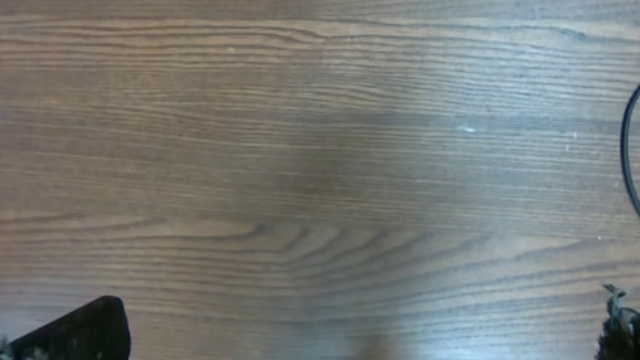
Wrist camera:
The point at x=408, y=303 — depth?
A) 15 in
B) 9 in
A

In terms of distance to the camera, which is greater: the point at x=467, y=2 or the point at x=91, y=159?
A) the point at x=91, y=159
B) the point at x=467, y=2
A

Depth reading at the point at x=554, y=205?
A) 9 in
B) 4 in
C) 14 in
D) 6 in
C

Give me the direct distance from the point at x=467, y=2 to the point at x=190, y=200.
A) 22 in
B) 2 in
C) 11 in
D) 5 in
C

